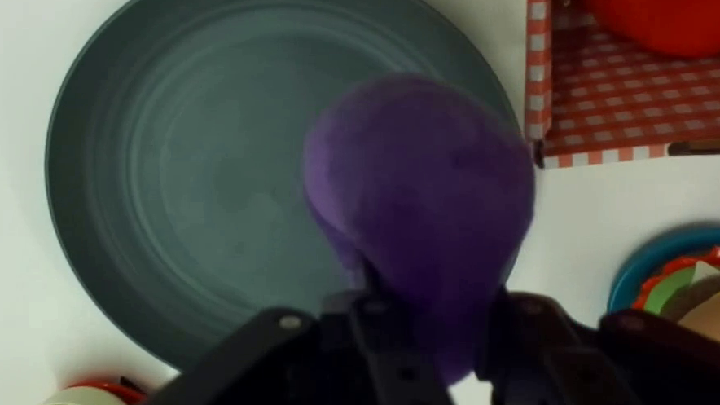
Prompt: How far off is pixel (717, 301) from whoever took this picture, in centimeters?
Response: Somewhere near 30.7 cm.

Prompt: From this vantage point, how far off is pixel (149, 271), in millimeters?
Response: 353 mm or so.

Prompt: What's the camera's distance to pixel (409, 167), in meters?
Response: It's roughly 0.141 m from the lens.

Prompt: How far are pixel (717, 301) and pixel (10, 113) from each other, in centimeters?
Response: Close to 38.8 cm.

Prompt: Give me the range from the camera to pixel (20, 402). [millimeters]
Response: Approximately 420 mm.

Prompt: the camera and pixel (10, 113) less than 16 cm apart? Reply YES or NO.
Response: NO

